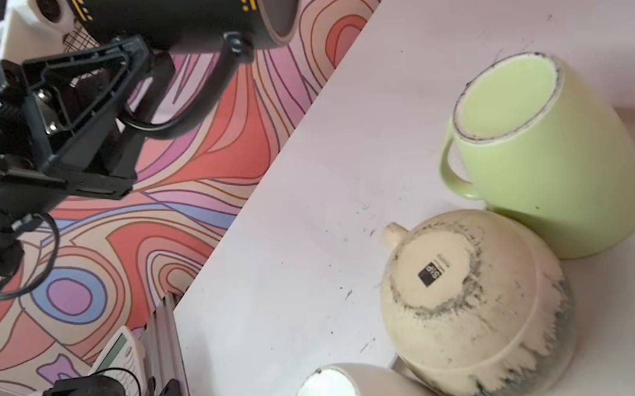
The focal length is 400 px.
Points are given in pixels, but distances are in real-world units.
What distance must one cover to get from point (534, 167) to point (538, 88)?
0.123 ft

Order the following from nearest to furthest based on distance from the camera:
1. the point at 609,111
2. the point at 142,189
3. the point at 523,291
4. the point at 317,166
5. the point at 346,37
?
the point at 523,291, the point at 609,111, the point at 317,166, the point at 142,189, the point at 346,37

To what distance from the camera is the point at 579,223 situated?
0.23 metres

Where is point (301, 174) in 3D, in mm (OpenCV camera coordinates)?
(-26, -30, 574)

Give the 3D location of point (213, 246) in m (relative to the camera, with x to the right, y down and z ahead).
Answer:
(-0.198, 0.087, 0.728)

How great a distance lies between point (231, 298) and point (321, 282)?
0.577 ft

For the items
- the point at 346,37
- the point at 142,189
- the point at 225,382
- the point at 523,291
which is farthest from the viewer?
the point at 346,37

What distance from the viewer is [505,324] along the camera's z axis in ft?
0.64

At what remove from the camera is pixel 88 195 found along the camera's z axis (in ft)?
0.83

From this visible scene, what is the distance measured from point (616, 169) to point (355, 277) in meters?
0.23

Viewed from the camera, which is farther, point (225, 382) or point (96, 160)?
point (225, 382)

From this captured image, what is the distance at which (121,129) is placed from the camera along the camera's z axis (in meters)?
0.24

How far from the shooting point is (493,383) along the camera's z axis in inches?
7.91

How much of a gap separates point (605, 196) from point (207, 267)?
1.798 ft

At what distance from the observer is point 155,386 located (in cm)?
56.3

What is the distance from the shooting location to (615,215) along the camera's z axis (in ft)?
0.77

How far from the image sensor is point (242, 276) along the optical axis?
0.55m

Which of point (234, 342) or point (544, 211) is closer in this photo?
point (544, 211)

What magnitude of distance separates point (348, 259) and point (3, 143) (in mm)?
303

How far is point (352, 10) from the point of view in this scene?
0.72 meters

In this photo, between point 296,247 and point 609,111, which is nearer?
point 609,111

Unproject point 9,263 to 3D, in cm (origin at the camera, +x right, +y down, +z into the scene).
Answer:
(-23.0, 4.6, 27.6)

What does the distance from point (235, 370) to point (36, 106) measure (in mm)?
343
